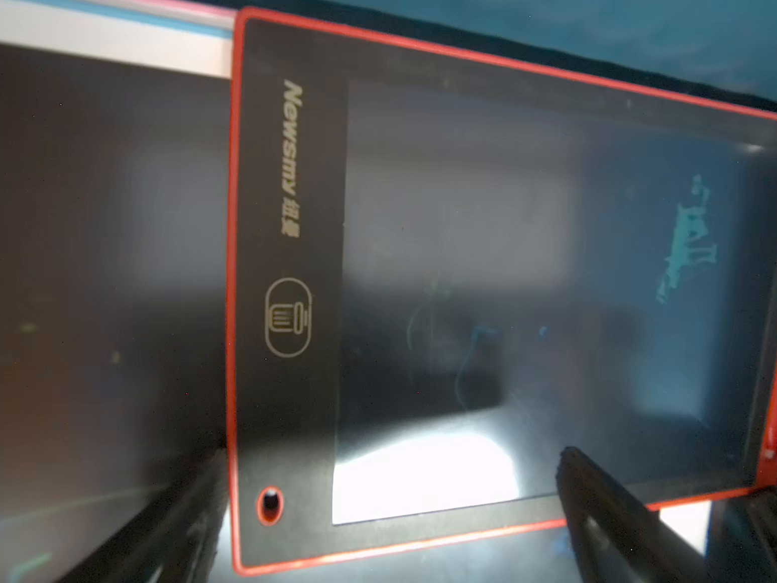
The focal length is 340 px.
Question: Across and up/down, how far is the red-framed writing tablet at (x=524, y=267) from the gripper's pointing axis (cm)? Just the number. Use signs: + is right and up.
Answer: 4.2, 4.1

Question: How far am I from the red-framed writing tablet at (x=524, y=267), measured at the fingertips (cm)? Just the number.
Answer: 6.9

